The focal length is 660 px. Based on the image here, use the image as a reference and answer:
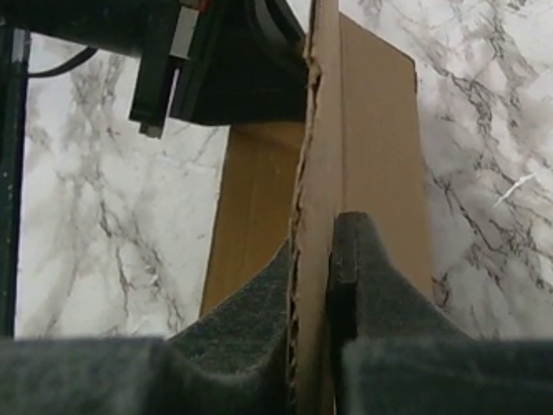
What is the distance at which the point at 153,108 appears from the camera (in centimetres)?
28.5

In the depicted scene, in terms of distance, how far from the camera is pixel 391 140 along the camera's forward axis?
0.27 m

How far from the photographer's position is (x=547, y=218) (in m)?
0.29

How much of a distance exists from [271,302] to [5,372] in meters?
0.06

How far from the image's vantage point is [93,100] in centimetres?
49.0

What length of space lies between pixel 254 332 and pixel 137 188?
1.170ft

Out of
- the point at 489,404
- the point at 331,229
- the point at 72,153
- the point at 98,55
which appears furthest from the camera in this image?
the point at 98,55

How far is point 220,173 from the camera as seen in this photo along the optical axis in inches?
15.81

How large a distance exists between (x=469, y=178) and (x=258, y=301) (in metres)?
0.25

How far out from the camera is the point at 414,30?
377 millimetres

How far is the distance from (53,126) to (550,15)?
353mm

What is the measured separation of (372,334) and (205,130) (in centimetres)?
35.2

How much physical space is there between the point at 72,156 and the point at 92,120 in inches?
1.17

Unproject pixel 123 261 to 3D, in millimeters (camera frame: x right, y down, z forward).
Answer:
(-88, 31, 405)

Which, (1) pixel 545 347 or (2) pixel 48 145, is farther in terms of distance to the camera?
(2) pixel 48 145

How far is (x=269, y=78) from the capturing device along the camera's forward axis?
0.30m

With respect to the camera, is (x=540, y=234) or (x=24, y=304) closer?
(x=540, y=234)

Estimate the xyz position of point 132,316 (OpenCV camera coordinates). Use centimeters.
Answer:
(-7.9, 5.9, 38.3)

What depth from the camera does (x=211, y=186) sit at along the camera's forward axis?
1.310 feet

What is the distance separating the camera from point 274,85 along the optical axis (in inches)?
11.92

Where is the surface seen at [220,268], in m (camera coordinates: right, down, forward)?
(-0.023, 0.025, 0.289)

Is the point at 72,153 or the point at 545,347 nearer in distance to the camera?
the point at 545,347

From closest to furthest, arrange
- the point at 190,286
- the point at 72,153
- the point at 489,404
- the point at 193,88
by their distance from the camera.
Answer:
the point at 489,404 → the point at 193,88 → the point at 190,286 → the point at 72,153
